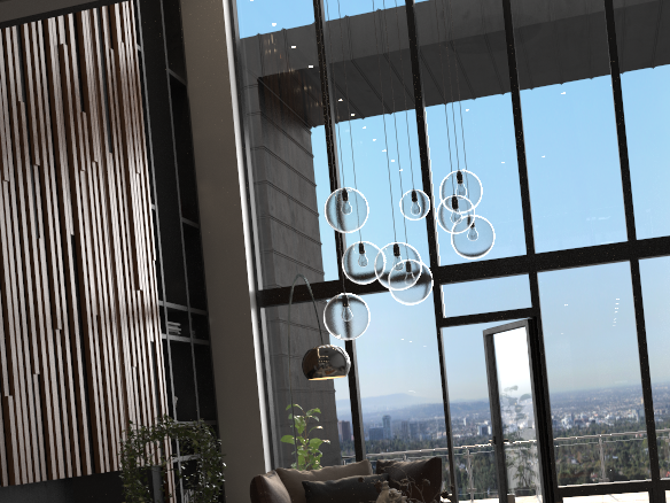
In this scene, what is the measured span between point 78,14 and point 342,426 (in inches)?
164

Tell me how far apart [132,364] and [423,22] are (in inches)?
169

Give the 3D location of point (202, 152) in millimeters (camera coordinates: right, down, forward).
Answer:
(-1246, -913, 9683)

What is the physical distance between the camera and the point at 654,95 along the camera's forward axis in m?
8.94

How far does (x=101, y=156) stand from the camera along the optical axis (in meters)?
7.45

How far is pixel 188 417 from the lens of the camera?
8.83 m

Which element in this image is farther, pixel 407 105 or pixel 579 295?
pixel 407 105

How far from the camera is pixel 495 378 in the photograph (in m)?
9.54

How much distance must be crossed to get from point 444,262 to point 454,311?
0.46m

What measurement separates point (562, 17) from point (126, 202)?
4229 mm

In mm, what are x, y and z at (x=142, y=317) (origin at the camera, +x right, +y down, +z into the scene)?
(-1472, 506, 7696)

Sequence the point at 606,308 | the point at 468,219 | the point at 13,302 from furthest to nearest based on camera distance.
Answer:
the point at 606,308 > the point at 13,302 > the point at 468,219

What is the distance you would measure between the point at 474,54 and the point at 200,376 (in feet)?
12.6

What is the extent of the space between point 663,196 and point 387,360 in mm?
2779

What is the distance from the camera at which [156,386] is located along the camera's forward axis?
305 inches

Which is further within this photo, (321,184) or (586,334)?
(321,184)

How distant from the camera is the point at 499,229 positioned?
9.12 meters

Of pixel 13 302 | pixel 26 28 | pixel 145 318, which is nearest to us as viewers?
pixel 13 302

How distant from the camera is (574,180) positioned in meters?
9.01

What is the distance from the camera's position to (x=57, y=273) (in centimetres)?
655

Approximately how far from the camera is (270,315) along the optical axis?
9563 millimetres

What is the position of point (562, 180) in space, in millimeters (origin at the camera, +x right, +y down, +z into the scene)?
(2002, -604, 9042)

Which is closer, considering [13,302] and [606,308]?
[13,302]
